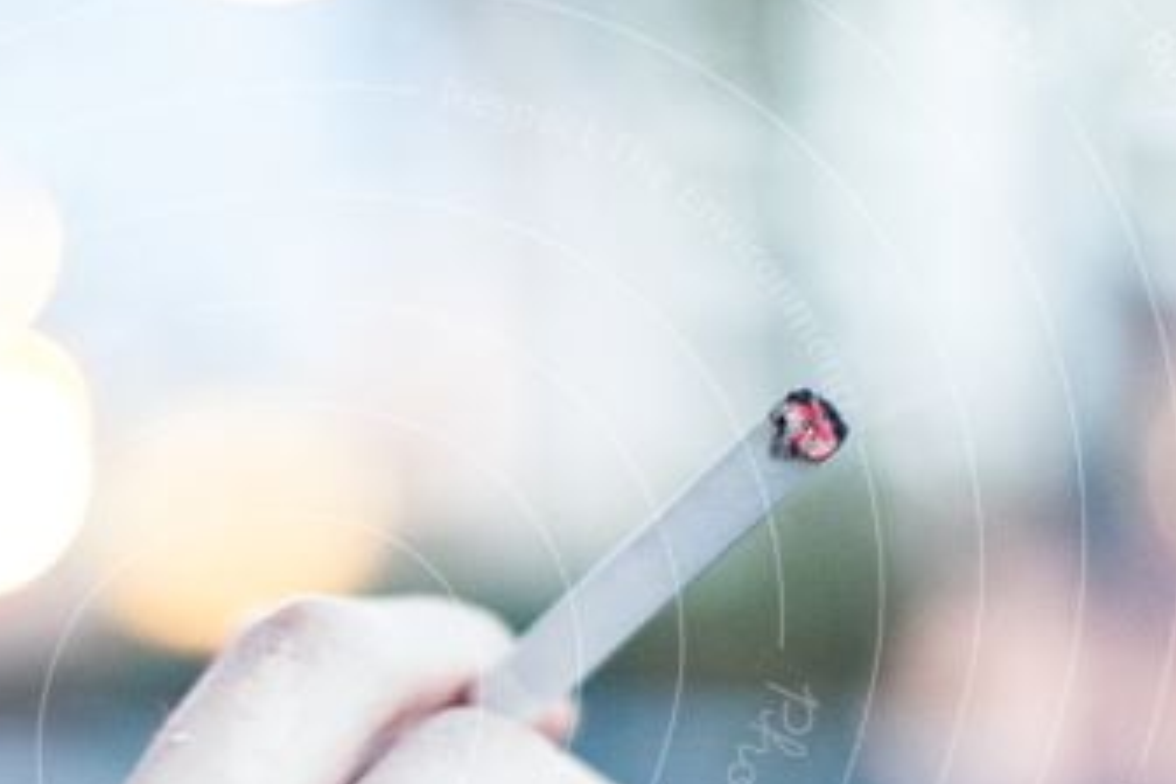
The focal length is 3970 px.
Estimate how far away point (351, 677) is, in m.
0.412
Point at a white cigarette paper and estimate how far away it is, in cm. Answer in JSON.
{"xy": [666, 554], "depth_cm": 41.4}
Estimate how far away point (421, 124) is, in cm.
41.5
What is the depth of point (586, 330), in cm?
41.7
